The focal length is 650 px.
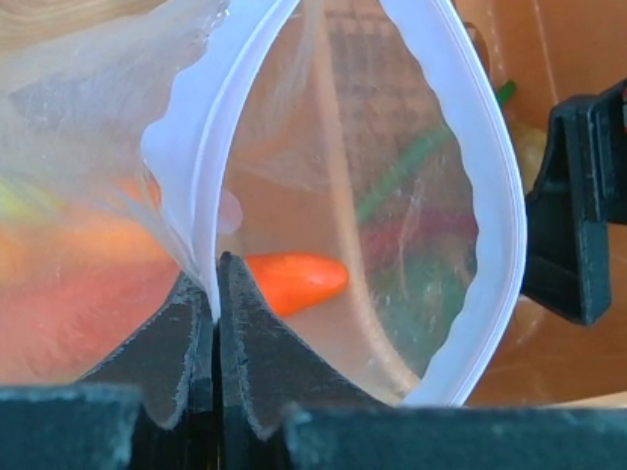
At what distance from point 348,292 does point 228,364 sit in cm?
12.1

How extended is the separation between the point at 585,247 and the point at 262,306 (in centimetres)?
22.7

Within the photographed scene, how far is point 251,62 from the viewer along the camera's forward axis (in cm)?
12.2

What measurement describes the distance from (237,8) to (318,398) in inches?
3.28

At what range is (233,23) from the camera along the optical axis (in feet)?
0.410

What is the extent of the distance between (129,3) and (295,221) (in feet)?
0.957

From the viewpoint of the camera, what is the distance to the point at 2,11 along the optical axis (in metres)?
0.384

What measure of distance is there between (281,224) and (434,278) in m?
0.049

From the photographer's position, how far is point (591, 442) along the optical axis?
36 millimetres

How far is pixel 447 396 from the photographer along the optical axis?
178 millimetres

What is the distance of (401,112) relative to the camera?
186 mm

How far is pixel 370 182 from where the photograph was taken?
0.657 ft

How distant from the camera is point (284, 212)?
0.681ft

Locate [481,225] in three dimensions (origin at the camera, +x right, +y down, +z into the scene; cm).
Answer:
(4.5, -0.3, 18.5)

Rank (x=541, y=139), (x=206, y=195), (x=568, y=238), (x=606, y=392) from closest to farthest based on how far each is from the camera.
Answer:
(x=206, y=195), (x=568, y=238), (x=606, y=392), (x=541, y=139)

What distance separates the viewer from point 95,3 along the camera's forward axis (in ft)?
1.358

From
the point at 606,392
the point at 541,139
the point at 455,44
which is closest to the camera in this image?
the point at 455,44

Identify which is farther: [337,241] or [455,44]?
[337,241]

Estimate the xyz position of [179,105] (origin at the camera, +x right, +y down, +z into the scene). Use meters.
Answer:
(-0.026, -0.025, 0.123)

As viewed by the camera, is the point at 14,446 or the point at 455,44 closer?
the point at 14,446

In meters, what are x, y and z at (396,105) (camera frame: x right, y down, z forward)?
(0.022, -0.036, 0.185)

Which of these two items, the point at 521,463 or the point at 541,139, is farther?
the point at 541,139

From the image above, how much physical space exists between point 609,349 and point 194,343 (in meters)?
0.406
